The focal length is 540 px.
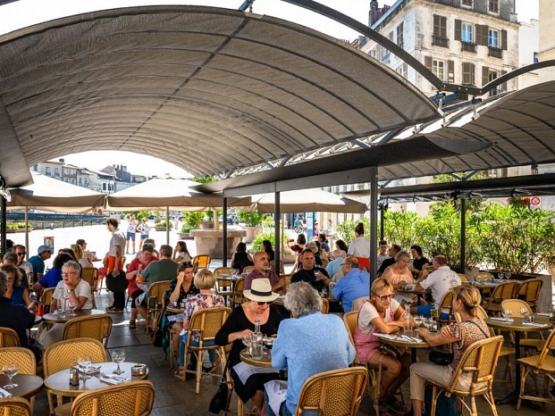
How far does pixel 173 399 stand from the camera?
236 inches

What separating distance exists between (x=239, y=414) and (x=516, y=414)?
290cm

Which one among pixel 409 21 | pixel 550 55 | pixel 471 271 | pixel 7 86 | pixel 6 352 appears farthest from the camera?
pixel 409 21

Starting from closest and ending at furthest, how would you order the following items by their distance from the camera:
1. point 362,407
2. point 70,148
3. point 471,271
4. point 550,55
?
point 362,407
point 471,271
point 70,148
point 550,55

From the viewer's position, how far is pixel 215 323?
6.38 metres

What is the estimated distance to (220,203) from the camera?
14.6 meters

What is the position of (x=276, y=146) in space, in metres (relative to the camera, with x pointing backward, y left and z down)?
(-13.33, 0.02, -1.52)

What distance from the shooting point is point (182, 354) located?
6717mm

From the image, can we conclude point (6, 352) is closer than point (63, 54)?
Yes

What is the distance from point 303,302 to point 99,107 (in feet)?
29.0

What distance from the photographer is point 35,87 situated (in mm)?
7723

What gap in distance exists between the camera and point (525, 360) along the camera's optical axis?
5.63 m

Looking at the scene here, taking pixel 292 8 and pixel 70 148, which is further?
pixel 70 148

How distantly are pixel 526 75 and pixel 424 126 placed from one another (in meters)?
39.9

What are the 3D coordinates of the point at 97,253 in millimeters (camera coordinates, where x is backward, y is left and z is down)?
(-25372, 8261, 2118)

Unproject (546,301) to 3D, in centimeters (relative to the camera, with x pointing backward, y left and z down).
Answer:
(-1079, -553, 192)

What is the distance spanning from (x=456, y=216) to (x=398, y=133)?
10182 mm

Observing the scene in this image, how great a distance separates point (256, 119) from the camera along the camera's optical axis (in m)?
11.7

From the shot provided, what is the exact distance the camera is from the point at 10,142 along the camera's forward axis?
279 inches

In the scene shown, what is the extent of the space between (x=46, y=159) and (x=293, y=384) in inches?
624

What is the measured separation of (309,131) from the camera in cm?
1128

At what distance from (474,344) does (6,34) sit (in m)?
5.00

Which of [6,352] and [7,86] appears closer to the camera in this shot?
[6,352]
